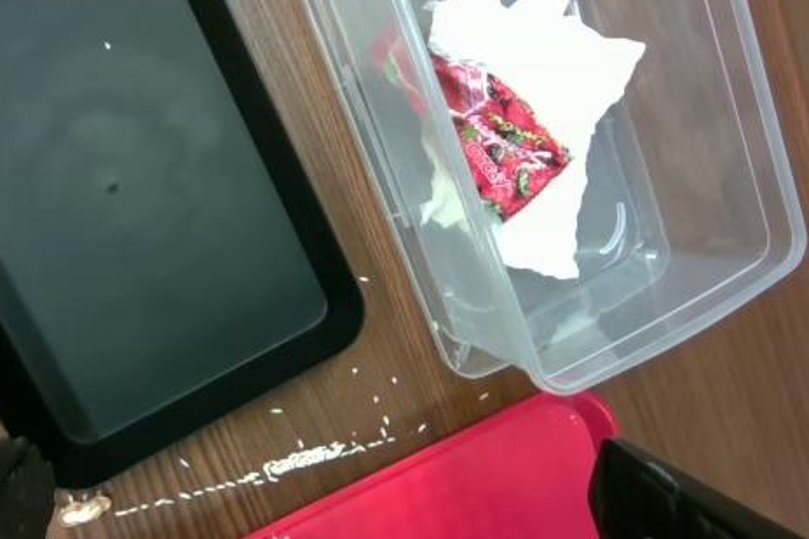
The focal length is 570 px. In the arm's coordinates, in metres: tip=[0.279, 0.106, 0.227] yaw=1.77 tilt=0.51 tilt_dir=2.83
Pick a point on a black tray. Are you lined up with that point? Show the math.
Black tray: at (95, 215)
Spot straight below the gripper: (208, 320)
Offset right in the image ~ -0.062 m
Offset up in the image ~ 0.058 m
Image right, in the arm's axes = (cos(yaw), sin(yaw)) = (cos(1.77), sin(1.77)) = (-0.198, 0.980)
Image up, in the arm's axes = (-sin(yaw), cos(yaw)) = (-0.980, -0.198)
Move = offset right * image right + offset up * image up = -0.062 * (-0.198, 0.980) + 0.058 * (-0.980, -0.198) = (-0.045, -0.072) m
New position = tip + move = (0.279, 0.106) + (-0.045, -0.072) = (0.234, 0.034) m
Length of the move = sqrt((-0.045)**2 + (-0.072)**2) = 0.085 m
Lined up (within 0.02 m)? 0.085 >= 0.02, so no
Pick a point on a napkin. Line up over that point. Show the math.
Napkin: at (557, 58)
Spot straight below the gripper: (208, 320)
Offset right in the image ~ 0.199 m
Offset up in the image ~ 0.159 m
Image right, in the arm's axes = (cos(yaw), sin(yaw)) = (cos(1.77), sin(1.77)) = (-0.198, 0.980)
Image up, in the arm's axes = (-sin(yaw), cos(yaw)) = (-0.980, -0.198)
Move = offset right * image right + offset up * image up = 0.199 * (-0.198, 0.980) + 0.159 * (-0.980, -0.198) = (-0.195, 0.164) m
New position = tip + move = (0.279, 0.106) + (-0.195, 0.164) = (0.084, 0.270) m
Length of the move = sqrt((-0.195)**2 + 0.164**2) = 0.255 m
Already lined up (within 0.02 m)? 0.255 >= 0.02, so no
